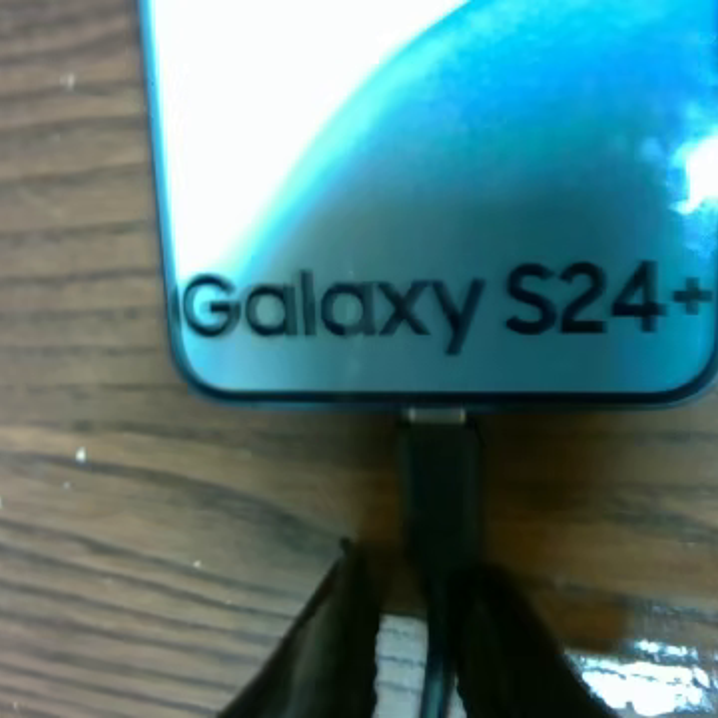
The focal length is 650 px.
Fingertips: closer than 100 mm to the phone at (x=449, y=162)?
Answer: yep
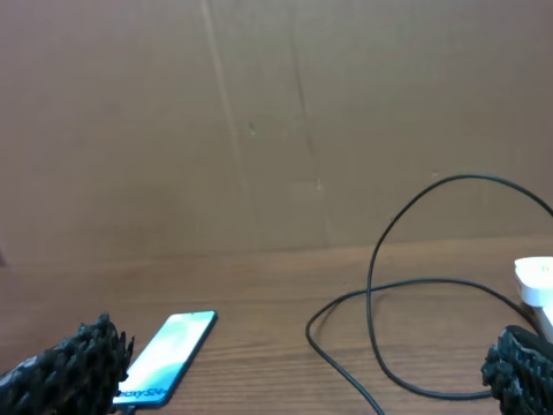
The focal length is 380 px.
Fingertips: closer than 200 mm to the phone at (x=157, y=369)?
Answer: nope
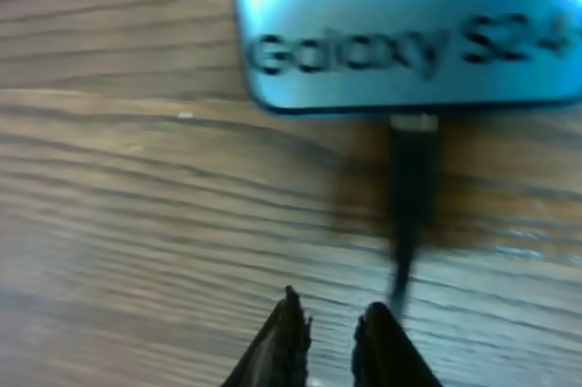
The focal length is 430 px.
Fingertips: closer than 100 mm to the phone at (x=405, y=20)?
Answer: yep
